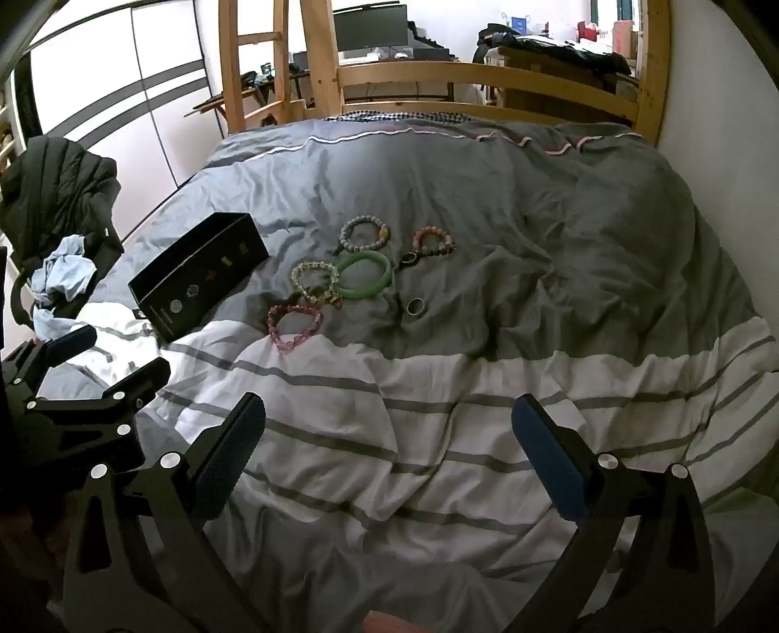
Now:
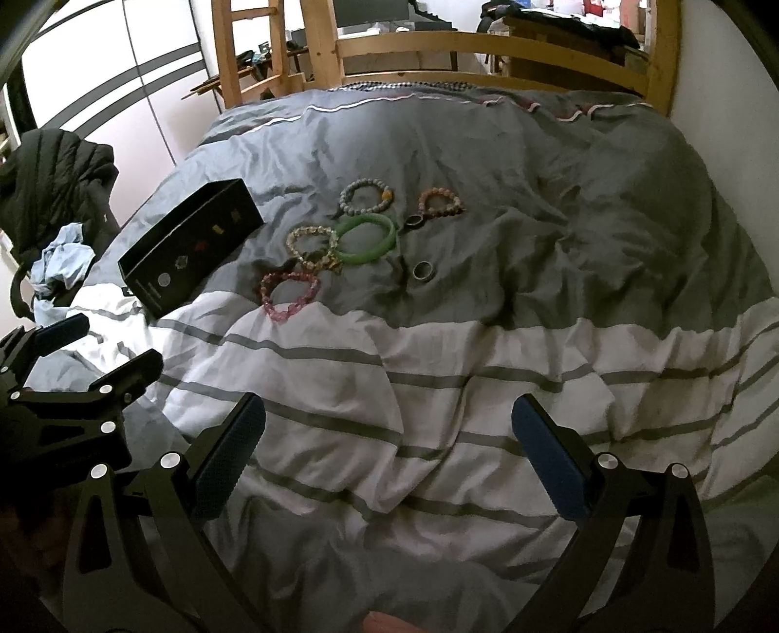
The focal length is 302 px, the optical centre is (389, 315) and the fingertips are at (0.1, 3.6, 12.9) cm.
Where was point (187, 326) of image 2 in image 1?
[199, 351]
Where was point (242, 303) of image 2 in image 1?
[251, 332]
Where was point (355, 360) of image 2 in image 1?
[355, 387]
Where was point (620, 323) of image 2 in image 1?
[594, 353]
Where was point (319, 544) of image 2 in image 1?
[325, 549]
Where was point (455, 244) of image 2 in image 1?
[446, 282]
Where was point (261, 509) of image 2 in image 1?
[273, 518]
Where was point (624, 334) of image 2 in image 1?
[598, 364]
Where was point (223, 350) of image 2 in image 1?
[233, 375]
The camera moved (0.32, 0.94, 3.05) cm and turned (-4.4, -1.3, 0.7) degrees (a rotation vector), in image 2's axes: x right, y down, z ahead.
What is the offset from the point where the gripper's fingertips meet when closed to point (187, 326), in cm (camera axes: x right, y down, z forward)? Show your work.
Same point in image 1: (199, 351)
Lens distortion: too large to triangulate
Depth by eye ~ 24.2 cm
Right of the camera ~ -19.4 cm
Down from the camera ~ 1.1 cm
Offset = (right, down, depth) - fingertips = (-19.4, 1.1, 24.2) - (0.1, 3.6, 12.9) = (-19.5, -2.5, 11.3) cm
Between the fingers? no
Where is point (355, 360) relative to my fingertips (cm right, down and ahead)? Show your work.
Same point in image 1: (355, 387)
Lens distortion: small
Corrected for the turn = (355, 387) rotated by (4.4, 1.3, -0.7) degrees = (363, 363)
Disparity in x = 363 - 355 = 8 px, too small to triangulate
Depth by eye ~ 21.7 cm
Right of the camera = (x - centre x) * depth / focal length = (355 - 389) * 21.7 / 302 = -2.4 cm
Down from the camera = (y - centre y) * depth / focal length = (360 - 315) * 21.7 / 302 = 3.2 cm
Offset = (right, down, depth) - fingertips = (-2.4, 3.2, 21.7) - (0.1, 3.6, 12.9) = (-2.5, -0.4, 8.8) cm
Between the fingers? no
